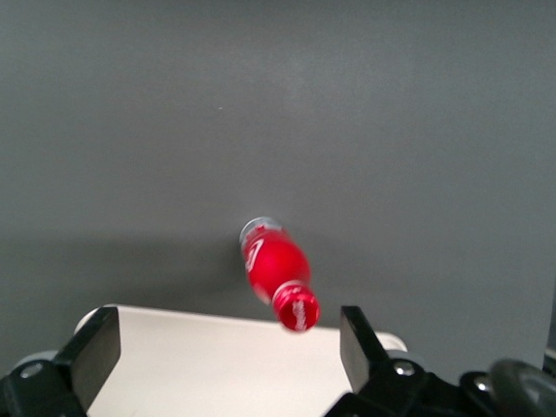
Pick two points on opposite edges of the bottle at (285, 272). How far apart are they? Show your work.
Actual size ≈ 4.7 cm
Opposite edges: (250, 282), (308, 266)
Apparent size = √((308 - 250)² + (282 - 266)²) = 60 px
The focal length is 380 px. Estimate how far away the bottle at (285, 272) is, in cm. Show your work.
Depth = focal length · actual size / apparent size = 380 · 4.7 / 60 = 29.8 cm
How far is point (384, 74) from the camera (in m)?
0.404
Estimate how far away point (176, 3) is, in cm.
37.4
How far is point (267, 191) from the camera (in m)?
0.406
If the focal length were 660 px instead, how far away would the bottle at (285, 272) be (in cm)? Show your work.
Depth = focal length · actual size / apparent size = 660 · 4.7 / 60 = 51.7 cm
